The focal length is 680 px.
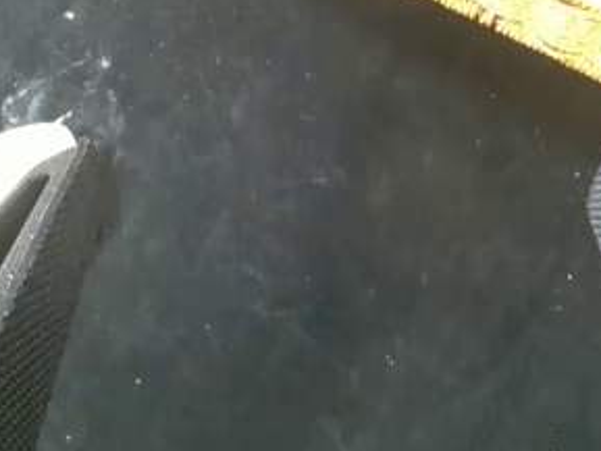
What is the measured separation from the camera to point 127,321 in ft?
1.030

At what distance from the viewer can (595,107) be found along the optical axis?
266mm

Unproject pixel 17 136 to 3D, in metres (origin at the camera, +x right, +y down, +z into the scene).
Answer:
(-0.138, -0.044, 0.327)

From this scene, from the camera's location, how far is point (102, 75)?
1.114 ft

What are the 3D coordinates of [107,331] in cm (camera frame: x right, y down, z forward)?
(-9.1, 4.9, 31.7)

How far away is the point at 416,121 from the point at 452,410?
119 millimetres

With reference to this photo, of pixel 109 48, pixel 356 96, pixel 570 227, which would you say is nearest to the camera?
pixel 570 227

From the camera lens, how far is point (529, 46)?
27.6 centimetres

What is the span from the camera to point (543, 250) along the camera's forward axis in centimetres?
26.4

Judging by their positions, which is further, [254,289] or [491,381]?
[254,289]

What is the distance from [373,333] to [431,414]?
1.52 inches

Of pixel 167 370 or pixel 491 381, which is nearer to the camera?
pixel 491 381

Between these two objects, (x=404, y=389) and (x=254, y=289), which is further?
(x=254, y=289)

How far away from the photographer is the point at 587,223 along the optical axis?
0.260 m

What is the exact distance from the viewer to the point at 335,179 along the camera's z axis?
0.964 feet

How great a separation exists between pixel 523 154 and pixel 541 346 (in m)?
0.075

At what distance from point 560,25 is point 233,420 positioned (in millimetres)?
205

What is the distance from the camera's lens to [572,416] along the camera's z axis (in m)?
0.252

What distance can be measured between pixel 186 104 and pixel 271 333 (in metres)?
0.116

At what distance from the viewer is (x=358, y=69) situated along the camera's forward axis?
29.9 centimetres

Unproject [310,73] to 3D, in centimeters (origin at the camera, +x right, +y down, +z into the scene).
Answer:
(0.5, -6.9, 30.6)

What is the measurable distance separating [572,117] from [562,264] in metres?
0.059

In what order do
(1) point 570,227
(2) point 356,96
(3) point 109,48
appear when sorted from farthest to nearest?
(3) point 109,48, (2) point 356,96, (1) point 570,227
